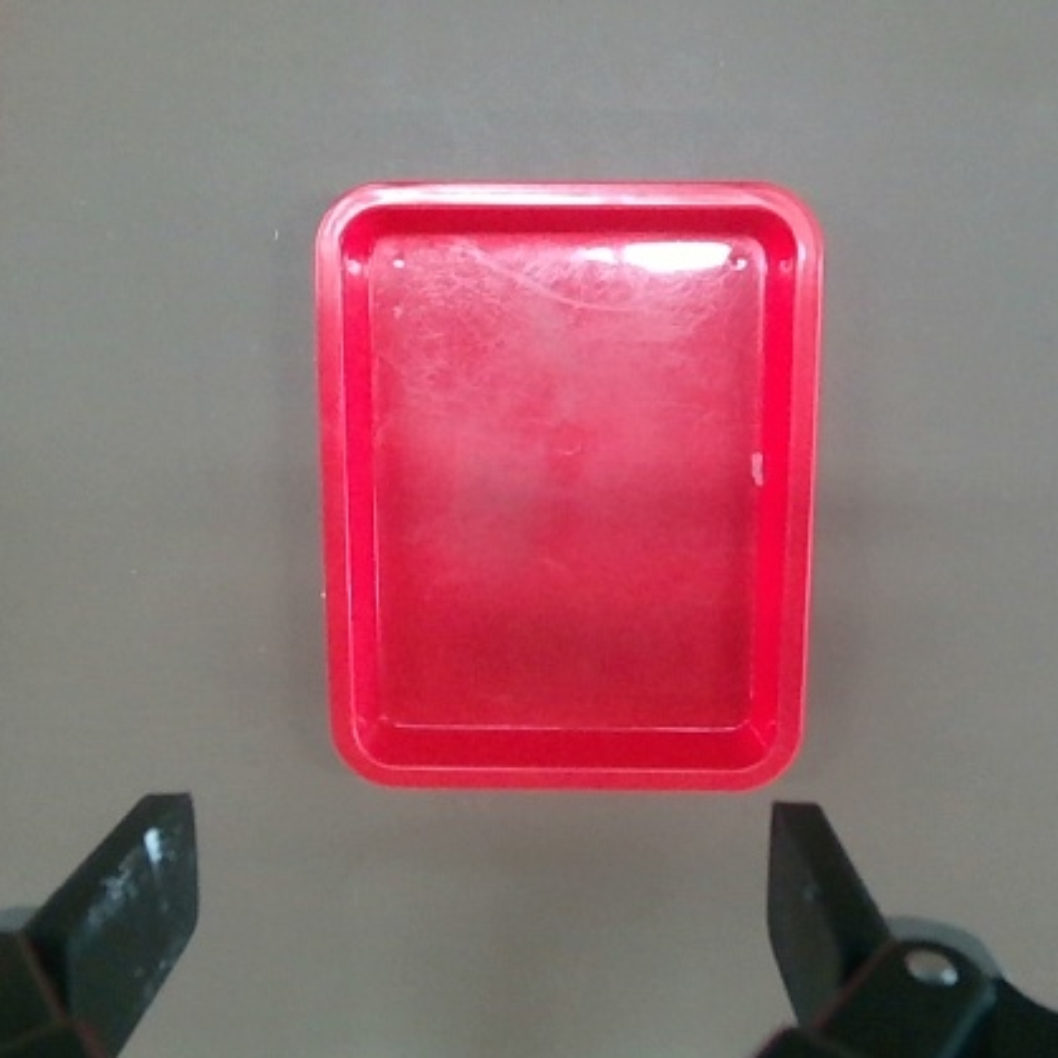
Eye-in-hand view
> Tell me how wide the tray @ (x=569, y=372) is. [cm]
Maybe 26.4 cm.
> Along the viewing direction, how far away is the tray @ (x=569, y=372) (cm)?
54.8 cm, roughly.
